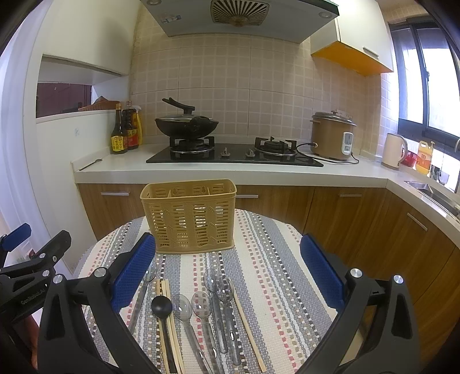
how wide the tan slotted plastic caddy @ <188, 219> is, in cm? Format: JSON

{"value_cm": 17.8}

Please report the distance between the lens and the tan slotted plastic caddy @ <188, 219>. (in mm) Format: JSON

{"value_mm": 332}

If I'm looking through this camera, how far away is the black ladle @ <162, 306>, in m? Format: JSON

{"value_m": 0.223}

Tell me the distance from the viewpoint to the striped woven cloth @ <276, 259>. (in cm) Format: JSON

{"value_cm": 35.5}

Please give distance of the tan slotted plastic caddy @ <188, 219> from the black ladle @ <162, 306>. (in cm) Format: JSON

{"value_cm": 17.3}

